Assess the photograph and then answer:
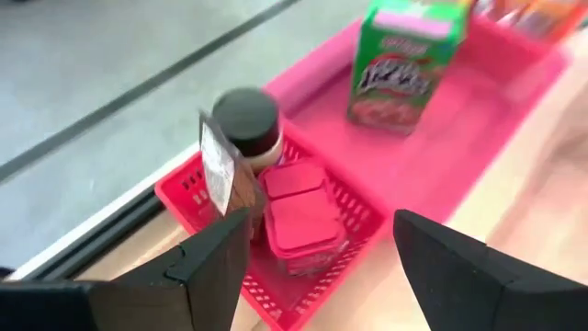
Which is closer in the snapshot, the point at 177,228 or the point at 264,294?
the point at 264,294

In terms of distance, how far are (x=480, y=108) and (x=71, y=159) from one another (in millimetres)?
1542

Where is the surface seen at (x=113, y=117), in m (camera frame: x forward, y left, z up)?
(1.409, 0.874, 0.243)

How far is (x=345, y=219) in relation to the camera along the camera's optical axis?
243mm

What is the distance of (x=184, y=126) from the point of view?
1374 mm

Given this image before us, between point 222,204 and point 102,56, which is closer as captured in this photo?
point 222,204

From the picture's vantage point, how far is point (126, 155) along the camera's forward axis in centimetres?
130.1

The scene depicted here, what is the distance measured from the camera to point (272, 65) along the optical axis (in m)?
1.557

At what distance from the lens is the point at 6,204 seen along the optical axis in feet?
3.938

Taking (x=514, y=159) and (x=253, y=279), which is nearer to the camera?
(x=253, y=279)

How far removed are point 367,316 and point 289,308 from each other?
0.063 meters

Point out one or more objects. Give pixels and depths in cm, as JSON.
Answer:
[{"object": "dark-capped jar", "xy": [246, 118], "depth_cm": 19.7}, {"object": "red lidded tub", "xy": [299, 216], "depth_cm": 19.1}, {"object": "green box", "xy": [404, 60], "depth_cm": 23.8}, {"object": "red basket", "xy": [312, 267], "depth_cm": 20.8}]

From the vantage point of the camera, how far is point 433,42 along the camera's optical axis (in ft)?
0.710

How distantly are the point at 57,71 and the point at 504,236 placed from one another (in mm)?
2042

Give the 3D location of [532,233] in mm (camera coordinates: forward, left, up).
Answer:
(266, -213, -59)

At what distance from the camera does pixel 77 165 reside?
128.5cm

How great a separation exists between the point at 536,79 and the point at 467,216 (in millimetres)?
171

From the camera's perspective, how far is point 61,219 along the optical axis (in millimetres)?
1166
